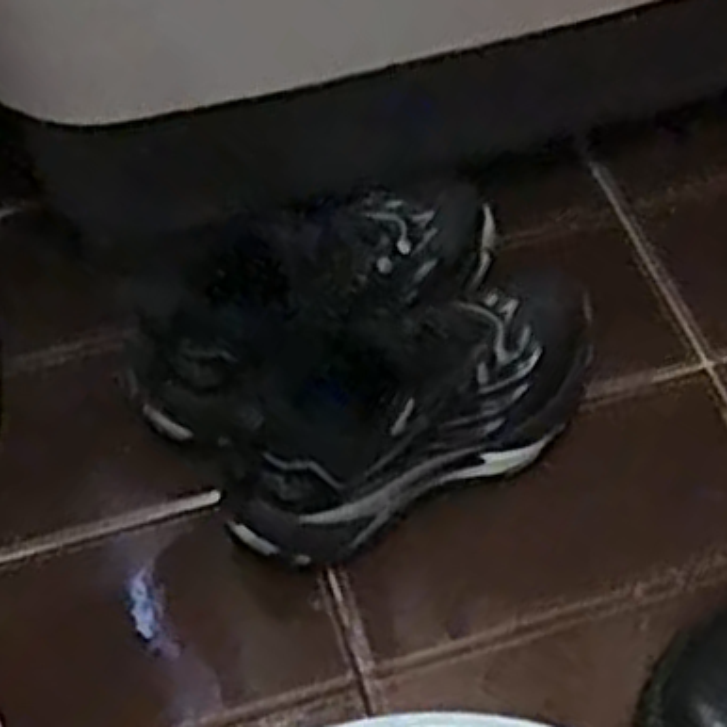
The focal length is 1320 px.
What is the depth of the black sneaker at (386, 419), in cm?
83.9
